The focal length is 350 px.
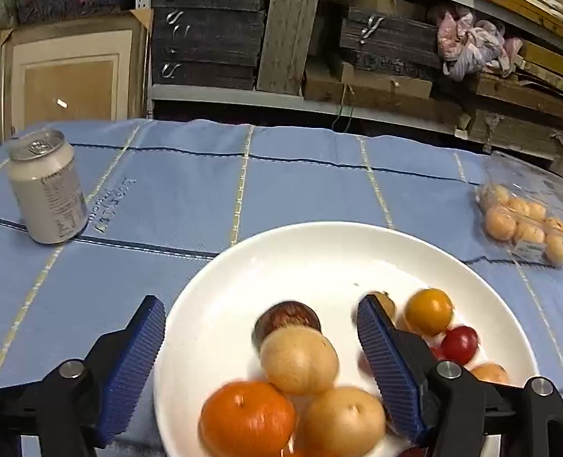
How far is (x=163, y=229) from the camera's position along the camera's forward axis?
303 millimetres

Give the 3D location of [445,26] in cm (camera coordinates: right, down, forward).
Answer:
(60.0, -71.1, 98.5)

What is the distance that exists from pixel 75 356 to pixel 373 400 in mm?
191

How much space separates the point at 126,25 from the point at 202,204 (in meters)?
0.952

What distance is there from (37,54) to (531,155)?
2.014 meters

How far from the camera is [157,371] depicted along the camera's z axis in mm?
165

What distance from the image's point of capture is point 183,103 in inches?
46.84

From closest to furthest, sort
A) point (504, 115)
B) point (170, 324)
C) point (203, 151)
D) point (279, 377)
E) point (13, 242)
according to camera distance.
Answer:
point (279, 377), point (170, 324), point (13, 242), point (203, 151), point (504, 115)

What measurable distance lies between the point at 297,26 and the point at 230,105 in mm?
379

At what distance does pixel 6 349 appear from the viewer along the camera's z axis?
18.0 centimetres

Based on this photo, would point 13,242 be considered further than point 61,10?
No

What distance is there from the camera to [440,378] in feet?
0.242

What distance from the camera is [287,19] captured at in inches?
40.11

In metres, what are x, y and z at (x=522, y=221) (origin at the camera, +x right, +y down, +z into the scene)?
(0.289, -0.005, 0.342)

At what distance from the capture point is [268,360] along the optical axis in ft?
0.546

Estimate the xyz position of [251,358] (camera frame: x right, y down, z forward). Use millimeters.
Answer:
(-19, 85, 213)

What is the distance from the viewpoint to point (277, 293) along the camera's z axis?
0.251 meters

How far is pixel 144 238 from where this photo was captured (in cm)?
29.0

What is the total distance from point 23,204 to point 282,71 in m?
1.078

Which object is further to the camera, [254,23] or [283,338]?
[254,23]

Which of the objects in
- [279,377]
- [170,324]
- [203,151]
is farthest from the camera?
[203,151]
